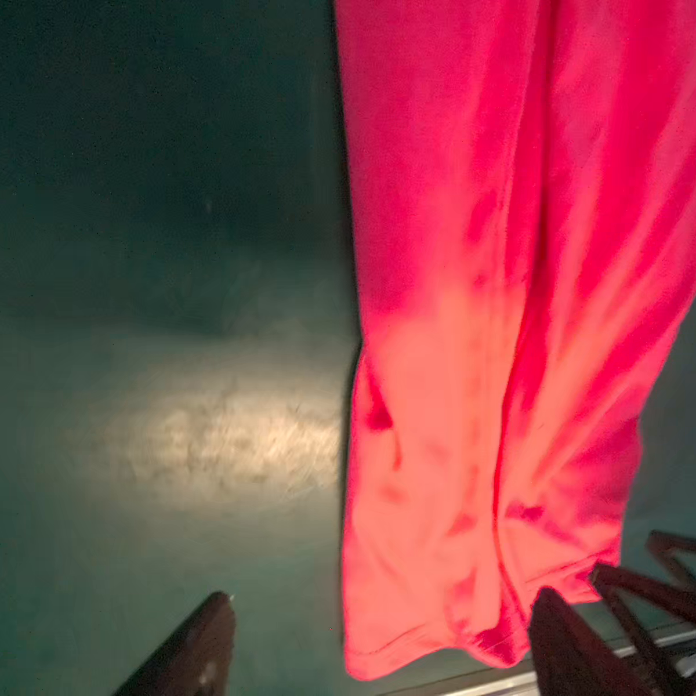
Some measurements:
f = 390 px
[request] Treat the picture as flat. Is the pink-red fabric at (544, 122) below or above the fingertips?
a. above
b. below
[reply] a
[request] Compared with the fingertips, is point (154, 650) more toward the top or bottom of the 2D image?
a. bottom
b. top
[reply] a
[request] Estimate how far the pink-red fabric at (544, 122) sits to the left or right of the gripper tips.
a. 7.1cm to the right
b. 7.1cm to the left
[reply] a
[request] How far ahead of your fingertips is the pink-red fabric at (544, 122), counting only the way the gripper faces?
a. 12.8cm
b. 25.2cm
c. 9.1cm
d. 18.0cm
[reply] a
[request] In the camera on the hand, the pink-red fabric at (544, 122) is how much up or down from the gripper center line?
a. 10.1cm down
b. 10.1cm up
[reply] b
